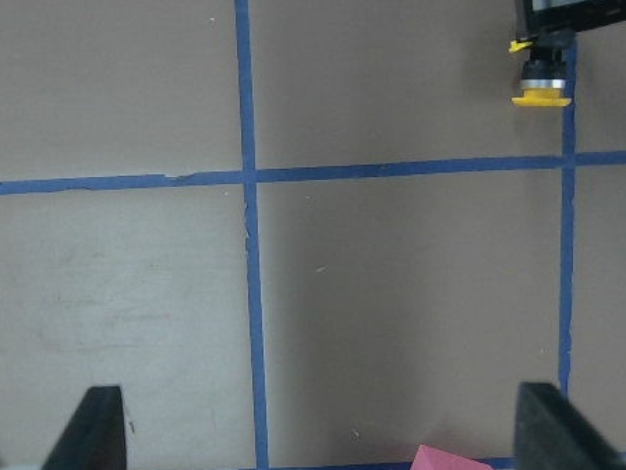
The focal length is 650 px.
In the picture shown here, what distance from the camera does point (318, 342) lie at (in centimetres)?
50.4

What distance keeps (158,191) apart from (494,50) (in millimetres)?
267

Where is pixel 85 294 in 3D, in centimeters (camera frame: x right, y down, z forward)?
(-17.3, 4.6, 48.8)

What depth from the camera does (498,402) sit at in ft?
1.702

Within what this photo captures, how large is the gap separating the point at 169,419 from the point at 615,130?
0.402 metres

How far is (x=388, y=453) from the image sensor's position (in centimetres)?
51.9

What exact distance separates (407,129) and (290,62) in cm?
9.9

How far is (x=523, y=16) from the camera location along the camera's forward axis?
392 millimetres

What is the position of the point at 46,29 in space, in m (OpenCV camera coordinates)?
(-0.193, -0.149, 0.462)

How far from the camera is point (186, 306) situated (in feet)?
1.621

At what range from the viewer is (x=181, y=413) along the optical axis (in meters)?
0.505

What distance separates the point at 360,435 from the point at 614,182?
27.3 centimetres

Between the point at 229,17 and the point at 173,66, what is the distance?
0.053 meters

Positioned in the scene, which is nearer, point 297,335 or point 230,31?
point 230,31

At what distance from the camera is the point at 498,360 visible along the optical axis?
51.4cm

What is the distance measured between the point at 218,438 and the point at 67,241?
0.192 metres

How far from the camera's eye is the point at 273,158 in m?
0.484

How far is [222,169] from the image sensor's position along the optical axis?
48.3 cm

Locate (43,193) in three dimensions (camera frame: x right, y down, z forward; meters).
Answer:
(-0.201, -0.031, 0.477)
